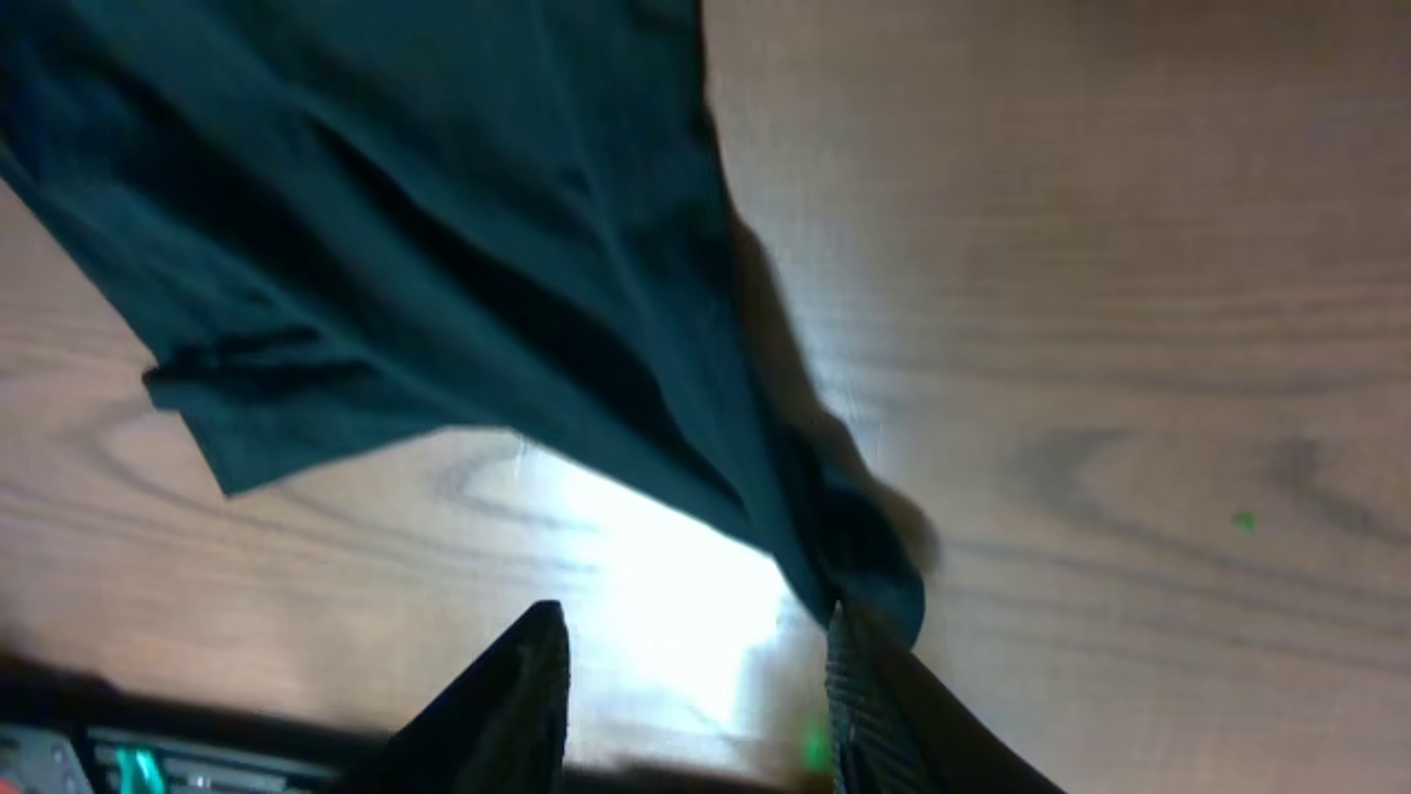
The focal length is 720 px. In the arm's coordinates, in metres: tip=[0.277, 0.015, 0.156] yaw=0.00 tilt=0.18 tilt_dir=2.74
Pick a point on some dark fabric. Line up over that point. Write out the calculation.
Dark fabric: at (380, 195)
Going straight down, the gripper lands at: (783, 325)
Offset right in the picture ≈ -0.148 m
Offset up in the picture ≈ 0.042 m
Picture right, in the arm's axes = (cos(yaw), sin(yaw)) = (cos(0.00), sin(0.00)) = (1.000, 0.000)
Picture up, in the arm's axes = (-sin(yaw), cos(yaw)) = (0.000, 1.000)
Move = offset right × picture right + offset up × picture up = -0.148 × (1.000, 0.000) + 0.042 × (0.000, 1.000) = (-0.148, 0.042) m
Goal = tip + move = (0.277, 0.015) + (-0.148, 0.042) = (0.129, 0.057) m
Length of the move = √((-0.148)² + 0.042²) = 0.154 m
Lined up before moving (within 0.02 m)? 0.154 ≥ 0.02, so no
